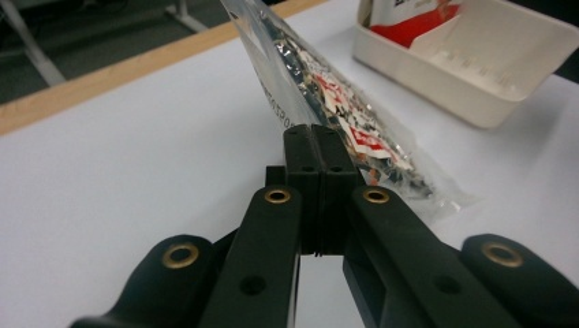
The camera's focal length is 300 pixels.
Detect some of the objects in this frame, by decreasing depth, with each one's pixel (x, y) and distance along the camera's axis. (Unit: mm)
- white plastic bin: [488, 59]; 417 mm
- red and white packet: [400, 22]; 375 mm

